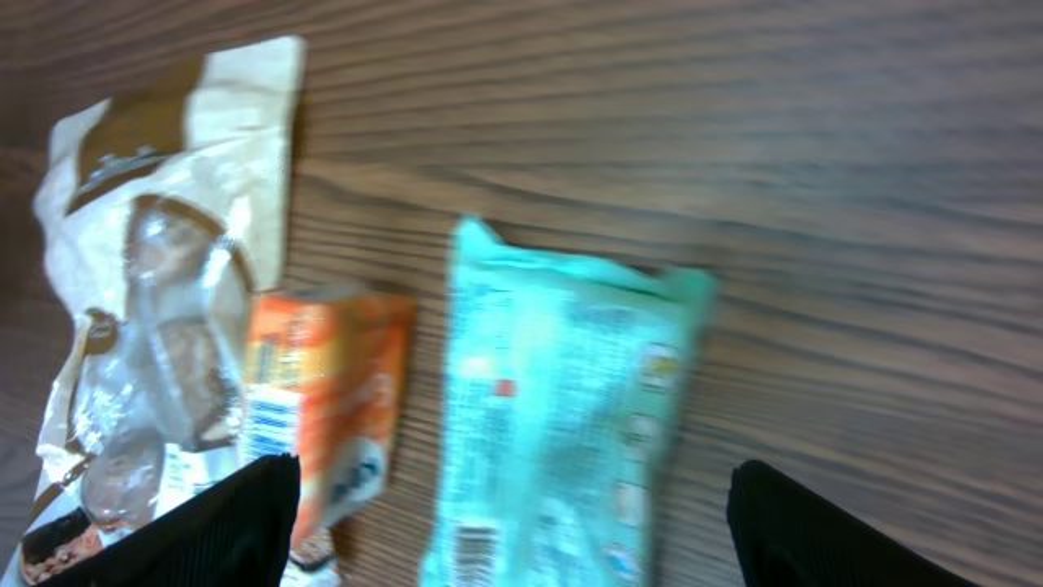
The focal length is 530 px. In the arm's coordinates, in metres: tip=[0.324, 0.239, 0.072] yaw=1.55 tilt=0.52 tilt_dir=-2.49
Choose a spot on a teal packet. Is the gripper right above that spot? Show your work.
Teal packet: at (574, 328)
Where the gripper would land: (584, 412)
Offset right in the picture ≈ -0.002 m
Offset up in the picture ≈ 0.023 m
Picture right, in the arm's axes = (cos(yaw), sin(yaw)) = (cos(1.55), sin(1.55)) = (0.021, 1.000)
Picture up, in the arm's axes = (-sin(yaw), cos(yaw)) = (-1.000, 0.021)
Move = offset right * picture right + offset up * picture up = -0.002 * (0.021, 1.000) + 0.023 * (-1.000, 0.021) = (-0.023, -0.002) m
New position = tip + move = (0.324, 0.239) + (-0.023, -0.002) = (0.301, 0.237) m
Length of the move = sqrt((-0.023)^2 + (-0.002)^2) = 0.023 m
Lined up (within 0.02 m)? 0.023 >= 0.02, so no
